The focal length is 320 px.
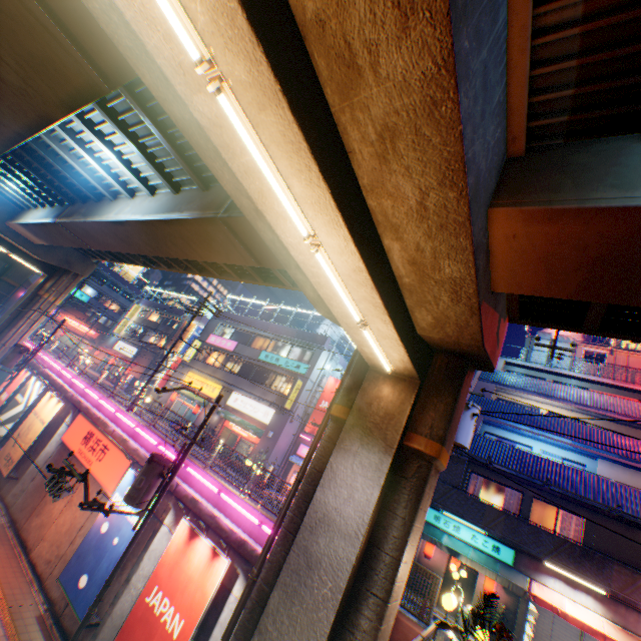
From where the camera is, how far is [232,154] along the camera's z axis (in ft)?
14.2

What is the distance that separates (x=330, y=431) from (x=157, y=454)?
6.67 m

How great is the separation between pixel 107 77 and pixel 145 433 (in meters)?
15.2

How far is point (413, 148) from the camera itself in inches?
149

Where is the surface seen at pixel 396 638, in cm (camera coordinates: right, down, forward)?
(194, 817, 823)

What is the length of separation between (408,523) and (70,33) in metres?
11.8

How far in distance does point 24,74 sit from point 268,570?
515 inches

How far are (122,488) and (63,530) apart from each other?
422 centimetres

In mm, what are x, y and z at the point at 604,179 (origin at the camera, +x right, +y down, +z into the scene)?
(3911, -1938, 4414)

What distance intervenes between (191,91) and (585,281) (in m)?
6.44

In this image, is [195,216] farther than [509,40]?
Yes

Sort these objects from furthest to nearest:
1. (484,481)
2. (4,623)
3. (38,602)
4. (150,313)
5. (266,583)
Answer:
(150,313)
(484,481)
(38,602)
(4,623)
(266,583)

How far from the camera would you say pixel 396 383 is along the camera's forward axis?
877cm

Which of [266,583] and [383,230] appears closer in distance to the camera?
[383,230]

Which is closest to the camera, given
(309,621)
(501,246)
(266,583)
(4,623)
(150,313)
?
(501,246)

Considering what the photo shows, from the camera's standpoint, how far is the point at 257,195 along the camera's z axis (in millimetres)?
4859

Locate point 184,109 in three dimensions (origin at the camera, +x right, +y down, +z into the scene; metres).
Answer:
(-2.07, -3.22, 4.89)

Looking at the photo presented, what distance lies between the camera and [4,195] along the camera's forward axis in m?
22.7

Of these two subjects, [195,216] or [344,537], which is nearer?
[344,537]

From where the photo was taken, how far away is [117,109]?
9.52 meters

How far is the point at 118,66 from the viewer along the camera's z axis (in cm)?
589

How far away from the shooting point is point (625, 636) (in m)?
13.0

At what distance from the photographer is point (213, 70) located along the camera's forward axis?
11.0 ft
